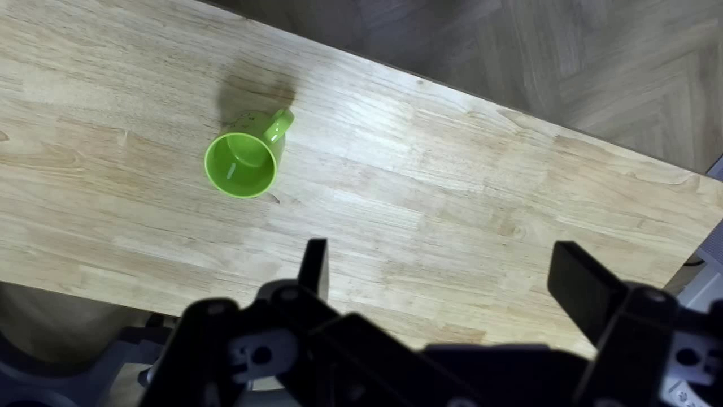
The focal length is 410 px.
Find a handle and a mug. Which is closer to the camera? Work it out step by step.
Handle: pixel (282, 119), depth ≈ 49.9 cm
Mug: pixel (244, 151), depth ≈ 58.0 cm
Comparison: 49.9 < 58.0
Closer to the camera: handle
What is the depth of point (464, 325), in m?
0.772
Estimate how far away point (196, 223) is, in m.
0.641
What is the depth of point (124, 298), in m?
0.708
